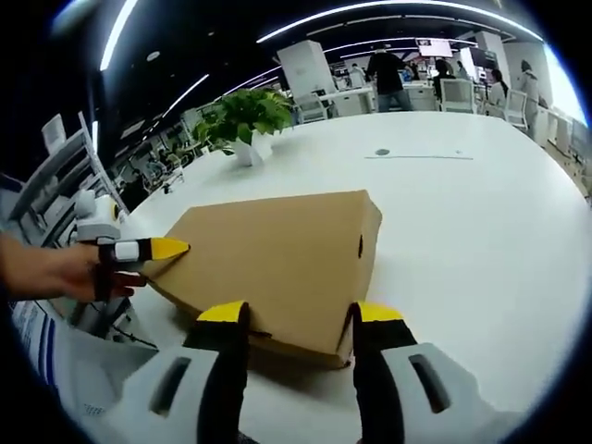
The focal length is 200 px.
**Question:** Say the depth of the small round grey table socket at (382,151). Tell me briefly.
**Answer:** Looks like 18.3 inches.

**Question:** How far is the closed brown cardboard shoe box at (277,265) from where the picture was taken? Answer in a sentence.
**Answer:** I'd estimate 5.4 inches.

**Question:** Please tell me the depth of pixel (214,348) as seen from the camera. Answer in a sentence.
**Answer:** I'd say 2.5 inches.

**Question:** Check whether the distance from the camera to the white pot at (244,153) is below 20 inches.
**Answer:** No

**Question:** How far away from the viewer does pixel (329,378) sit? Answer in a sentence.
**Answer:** That's 5.3 inches.

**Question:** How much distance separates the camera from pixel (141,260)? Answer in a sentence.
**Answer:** It's roughly 6.5 inches from the lens.

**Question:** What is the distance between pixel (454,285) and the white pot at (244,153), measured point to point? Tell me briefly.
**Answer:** Close to 28.5 inches.

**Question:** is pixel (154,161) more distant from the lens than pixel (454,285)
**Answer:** Yes

